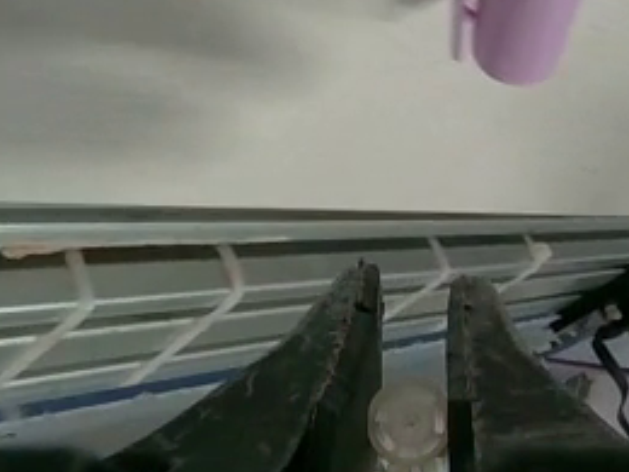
Prompt: Quick check: how far is the spot at (139,412) from the spot at (102,187)?
Options: 48.0 cm | 79.9 cm | 28.9 cm | 17.4 cm
Response: 17.4 cm

Prompt: How much is the distance from the spot at (395,335) to the spot at (301,216)?
Options: 17.7 cm | 26.7 cm
Response: 17.7 cm

Prompt: How far does the spot at (139,412) lie from the point of view of this shot?
Options: 88.7 cm | 54.5 cm | 33.5 cm | 20.5 cm
Response: 33.5 cm

Prompt: what's the real distance the spot at (414,141) to the spot at (400,93)
Options: 8.9 cm | 4.1 cm | 6.0 cm | 2.7 cm
Response: 2.7 cm

